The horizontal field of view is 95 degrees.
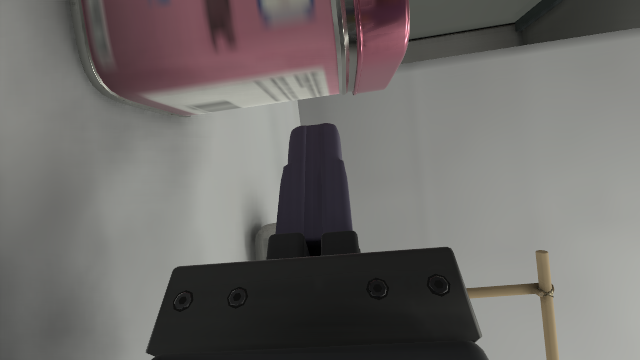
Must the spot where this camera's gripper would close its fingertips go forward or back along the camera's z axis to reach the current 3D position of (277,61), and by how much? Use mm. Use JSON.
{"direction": "back", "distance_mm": 23}

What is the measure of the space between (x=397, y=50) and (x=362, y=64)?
13mm

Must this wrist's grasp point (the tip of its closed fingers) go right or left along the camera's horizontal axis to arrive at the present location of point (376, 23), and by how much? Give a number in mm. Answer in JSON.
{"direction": "right", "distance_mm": 20}

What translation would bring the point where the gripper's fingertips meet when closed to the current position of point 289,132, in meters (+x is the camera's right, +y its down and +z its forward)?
(-0.052, -0.066, 0.391)

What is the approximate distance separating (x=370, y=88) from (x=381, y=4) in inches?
2.16

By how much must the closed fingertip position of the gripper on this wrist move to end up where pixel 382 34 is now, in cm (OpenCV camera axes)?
(2.3, -3.1, -3.1)

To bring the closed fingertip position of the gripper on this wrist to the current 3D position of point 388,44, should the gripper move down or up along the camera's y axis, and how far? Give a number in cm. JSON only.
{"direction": "up", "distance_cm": 2.9}

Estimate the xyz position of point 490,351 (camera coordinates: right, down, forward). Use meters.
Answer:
(0.540, 0.544, 0.932)

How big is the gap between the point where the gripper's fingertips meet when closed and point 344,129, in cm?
81.3

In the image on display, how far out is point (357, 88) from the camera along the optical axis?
0.469 feet

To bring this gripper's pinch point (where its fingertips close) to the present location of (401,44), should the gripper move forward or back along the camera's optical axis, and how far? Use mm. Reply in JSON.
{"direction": "back", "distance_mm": 28}

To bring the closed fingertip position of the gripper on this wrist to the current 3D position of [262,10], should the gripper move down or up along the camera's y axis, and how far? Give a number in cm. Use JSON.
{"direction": "up", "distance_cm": 3.9}

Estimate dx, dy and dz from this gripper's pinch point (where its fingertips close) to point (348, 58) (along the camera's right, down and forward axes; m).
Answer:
(0.012, -0.026, -0.022)

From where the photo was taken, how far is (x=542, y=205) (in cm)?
89.1

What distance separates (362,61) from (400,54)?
1.4cm

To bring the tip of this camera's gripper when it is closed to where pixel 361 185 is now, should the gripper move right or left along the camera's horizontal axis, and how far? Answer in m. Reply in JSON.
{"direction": "right", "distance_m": 0.133}

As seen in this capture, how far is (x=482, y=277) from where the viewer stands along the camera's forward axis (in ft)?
3.018

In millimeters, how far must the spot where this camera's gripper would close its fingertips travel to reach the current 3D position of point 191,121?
93

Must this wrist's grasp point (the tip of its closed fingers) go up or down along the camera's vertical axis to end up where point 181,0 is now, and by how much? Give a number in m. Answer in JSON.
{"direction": "up", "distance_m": 0.044}

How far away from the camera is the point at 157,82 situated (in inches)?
4.35
